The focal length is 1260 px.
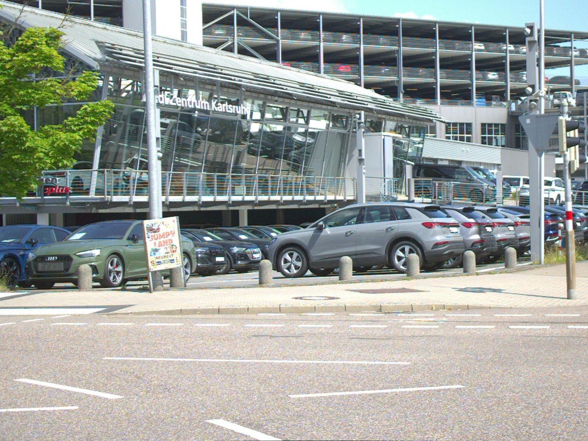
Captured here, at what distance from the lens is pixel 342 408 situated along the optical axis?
383 inches

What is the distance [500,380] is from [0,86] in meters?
14.8

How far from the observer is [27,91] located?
23.9 meters

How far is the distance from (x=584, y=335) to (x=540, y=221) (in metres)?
20.4

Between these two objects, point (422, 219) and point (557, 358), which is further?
point (422, 219)

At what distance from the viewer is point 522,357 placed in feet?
42.8

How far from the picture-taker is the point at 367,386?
11.0 metres

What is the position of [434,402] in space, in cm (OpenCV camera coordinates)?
(109, 142, 982)

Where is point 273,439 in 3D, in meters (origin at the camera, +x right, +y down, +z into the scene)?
(-0.13, 1.46, 8.46)

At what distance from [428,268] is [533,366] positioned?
12.7m

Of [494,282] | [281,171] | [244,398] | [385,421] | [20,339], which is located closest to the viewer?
[385,421]

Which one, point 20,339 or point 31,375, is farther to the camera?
point 20,339

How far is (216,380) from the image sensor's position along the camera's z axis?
11.5 m

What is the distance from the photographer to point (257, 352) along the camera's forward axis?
1391 centimetres

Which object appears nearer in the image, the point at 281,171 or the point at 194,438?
the point at 194,438

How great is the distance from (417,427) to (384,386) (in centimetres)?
211

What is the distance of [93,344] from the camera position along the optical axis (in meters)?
15.0

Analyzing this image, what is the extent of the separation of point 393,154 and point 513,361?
5168 centimetres

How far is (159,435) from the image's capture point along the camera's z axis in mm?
8685

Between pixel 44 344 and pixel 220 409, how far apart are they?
5.94 m

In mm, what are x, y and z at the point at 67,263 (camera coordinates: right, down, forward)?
(-4413, 829, 24630)

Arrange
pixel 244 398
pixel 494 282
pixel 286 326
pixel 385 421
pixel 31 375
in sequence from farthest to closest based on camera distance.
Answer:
1. pixel 494 282
2. pixel 286 326
3. pixel 31 375
4. pixel 244 398
5. pixel 385 421

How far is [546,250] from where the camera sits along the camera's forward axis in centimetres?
3159
